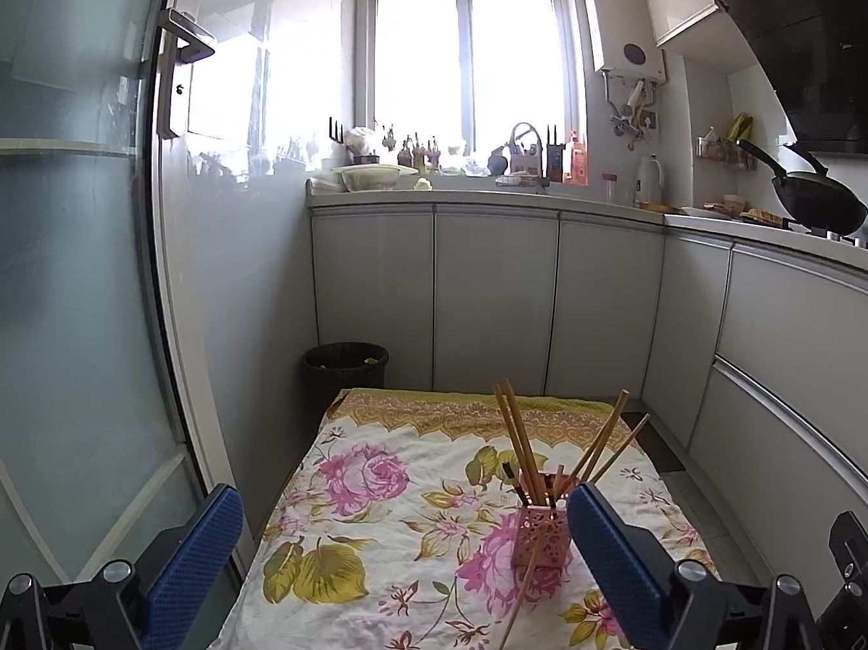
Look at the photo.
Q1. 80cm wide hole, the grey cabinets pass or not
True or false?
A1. True.

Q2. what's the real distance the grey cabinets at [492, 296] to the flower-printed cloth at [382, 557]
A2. Close to 97.7cm.

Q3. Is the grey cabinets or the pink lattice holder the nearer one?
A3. The pink lattice holder is closer.

